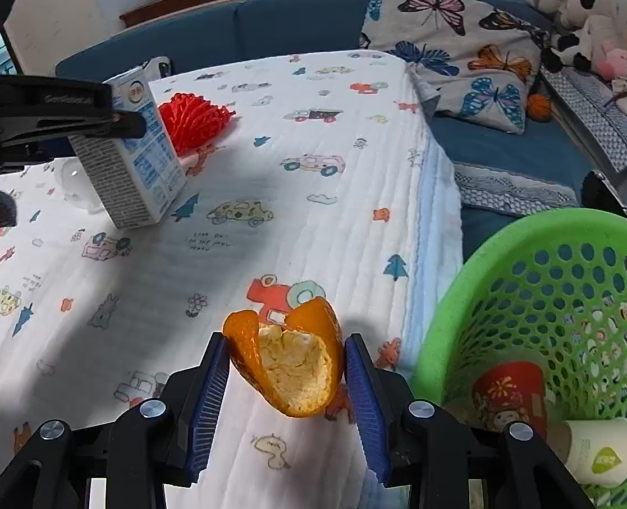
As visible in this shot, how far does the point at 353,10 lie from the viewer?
3.067ft

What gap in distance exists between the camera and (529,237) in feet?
0.595

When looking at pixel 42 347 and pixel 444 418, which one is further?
pixel 42 347

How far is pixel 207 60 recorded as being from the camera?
3.745ft

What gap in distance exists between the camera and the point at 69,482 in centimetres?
4.7

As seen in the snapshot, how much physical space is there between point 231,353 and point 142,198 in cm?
15.1

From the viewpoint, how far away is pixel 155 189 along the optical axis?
224mm

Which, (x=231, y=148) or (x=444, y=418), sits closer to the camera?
(x=444, y=418)

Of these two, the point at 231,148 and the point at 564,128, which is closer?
the point at 231,148

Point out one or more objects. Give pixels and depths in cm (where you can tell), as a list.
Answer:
- orange peel [290,363]: 11.3 cm
- red foam fruit net [192,116]
- green basket [618,252]
- red cup [507,399]: 24.3 cm
- white paper cup [596,452]

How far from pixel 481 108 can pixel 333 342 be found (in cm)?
94.4

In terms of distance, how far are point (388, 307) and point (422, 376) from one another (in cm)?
4.2

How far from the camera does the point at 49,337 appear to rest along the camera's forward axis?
0.182 metres

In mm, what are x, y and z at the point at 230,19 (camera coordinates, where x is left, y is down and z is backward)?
(284, -863, -1028)

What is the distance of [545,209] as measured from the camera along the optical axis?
595 mm

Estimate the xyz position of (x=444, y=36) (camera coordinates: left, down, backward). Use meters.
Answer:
(-0.406, -0.646, -0.833)

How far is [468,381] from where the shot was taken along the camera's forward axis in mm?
285

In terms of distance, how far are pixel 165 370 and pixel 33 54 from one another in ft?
7.198
